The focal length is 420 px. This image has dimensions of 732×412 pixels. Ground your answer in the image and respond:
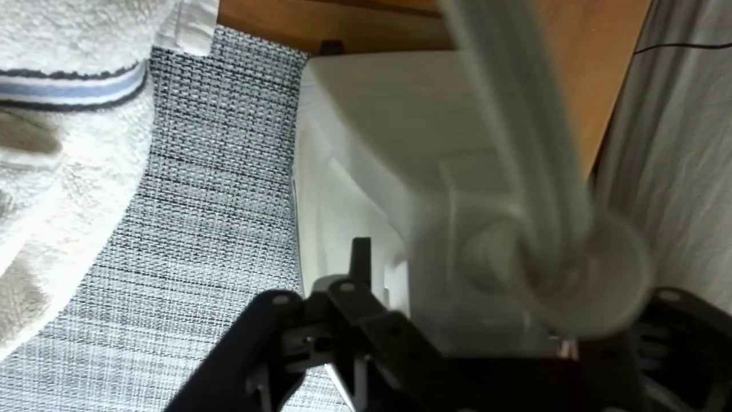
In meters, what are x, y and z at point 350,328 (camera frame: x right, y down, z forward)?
(-0.004, 0.030, 0.103)

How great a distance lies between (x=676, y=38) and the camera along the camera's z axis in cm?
44.1

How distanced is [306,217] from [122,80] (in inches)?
3.57

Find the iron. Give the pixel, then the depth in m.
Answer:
(380, 172), 0.123 m

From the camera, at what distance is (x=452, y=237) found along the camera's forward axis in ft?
0.364

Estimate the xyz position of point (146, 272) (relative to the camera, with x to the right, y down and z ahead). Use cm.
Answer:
(-11.8, 3.4, 22.2)

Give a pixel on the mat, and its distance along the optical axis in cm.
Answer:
[229,172], 20.2 cm

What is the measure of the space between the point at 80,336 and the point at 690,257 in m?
0.523

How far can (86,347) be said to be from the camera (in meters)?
0.241

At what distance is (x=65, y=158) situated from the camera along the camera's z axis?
0.524ft

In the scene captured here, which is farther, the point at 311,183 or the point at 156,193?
the point at 156,193

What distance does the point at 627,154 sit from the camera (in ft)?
1.626

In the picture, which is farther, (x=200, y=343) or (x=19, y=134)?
(x=200, y=343)

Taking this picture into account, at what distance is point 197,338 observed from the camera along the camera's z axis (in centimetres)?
24.6

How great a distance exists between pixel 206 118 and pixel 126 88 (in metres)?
0.037

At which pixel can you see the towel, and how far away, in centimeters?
(98, 149), 16.4 centimeters

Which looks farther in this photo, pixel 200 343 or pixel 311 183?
pixel 200 343

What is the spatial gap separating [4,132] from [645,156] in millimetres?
544

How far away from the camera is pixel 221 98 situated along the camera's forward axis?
18.6 centimetres

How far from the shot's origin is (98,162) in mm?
167
